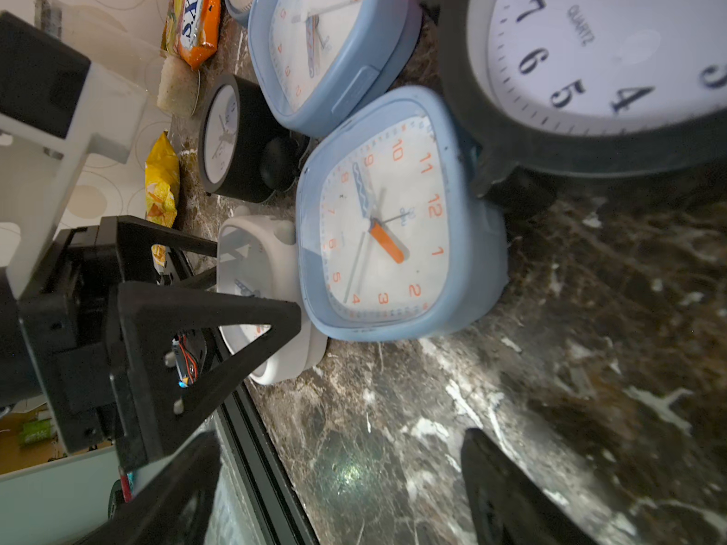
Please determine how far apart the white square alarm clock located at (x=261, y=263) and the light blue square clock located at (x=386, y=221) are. 0.080m
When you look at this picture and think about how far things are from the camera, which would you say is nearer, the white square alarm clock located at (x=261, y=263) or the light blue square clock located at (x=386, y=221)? The light blue square clock
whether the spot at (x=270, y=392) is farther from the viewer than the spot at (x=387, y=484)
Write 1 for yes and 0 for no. 1
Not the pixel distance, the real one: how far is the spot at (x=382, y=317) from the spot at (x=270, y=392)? 0.155m
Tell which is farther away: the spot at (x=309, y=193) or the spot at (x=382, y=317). The spot at (x=309, y=193)
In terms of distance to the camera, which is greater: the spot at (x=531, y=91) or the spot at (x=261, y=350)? The spot at (x=261, y=350)
